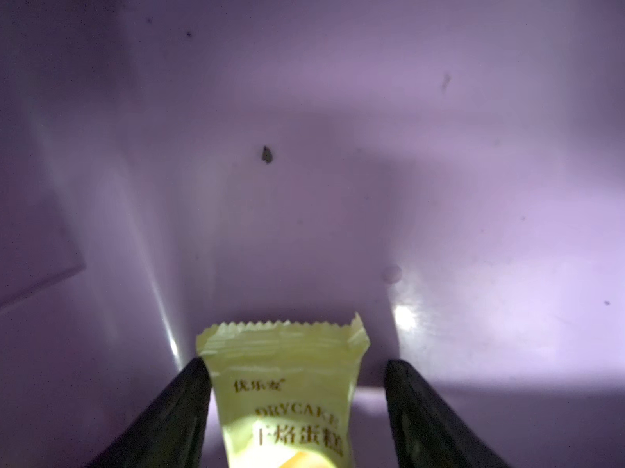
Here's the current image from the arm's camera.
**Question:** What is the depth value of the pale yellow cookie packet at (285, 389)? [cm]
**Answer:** 8.4 centimetres

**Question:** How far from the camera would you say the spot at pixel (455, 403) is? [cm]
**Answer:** 10.1 centimetres

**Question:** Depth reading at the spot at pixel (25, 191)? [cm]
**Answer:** 6.9 centimetres

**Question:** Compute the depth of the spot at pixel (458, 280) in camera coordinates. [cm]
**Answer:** 8.9 centimetres

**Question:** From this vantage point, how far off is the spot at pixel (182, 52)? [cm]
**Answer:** 7.1 centimetres

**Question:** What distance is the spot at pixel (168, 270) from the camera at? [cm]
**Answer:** 9.0 centimetres

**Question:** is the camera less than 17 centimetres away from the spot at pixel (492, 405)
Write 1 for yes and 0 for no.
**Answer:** 1

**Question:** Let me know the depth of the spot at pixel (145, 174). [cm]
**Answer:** 8.0 centimetres

